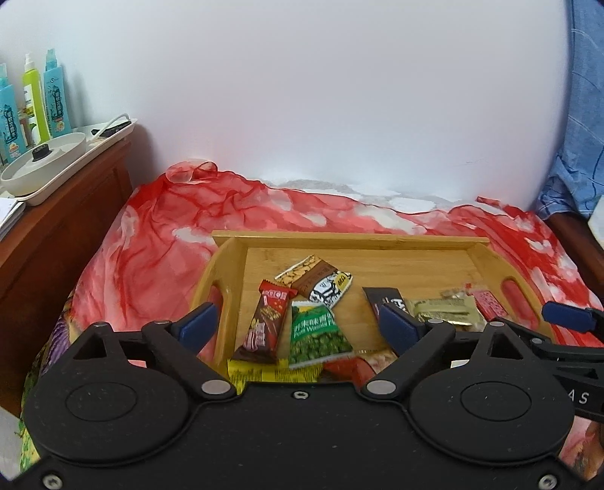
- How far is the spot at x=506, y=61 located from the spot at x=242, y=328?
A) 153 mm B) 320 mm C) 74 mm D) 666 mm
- D) 666 mm
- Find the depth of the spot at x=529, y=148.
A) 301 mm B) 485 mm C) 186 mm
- B) 485 mm
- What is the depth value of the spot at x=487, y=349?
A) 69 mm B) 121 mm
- A) 69 mm
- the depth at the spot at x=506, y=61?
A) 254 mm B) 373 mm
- B) 373 mm
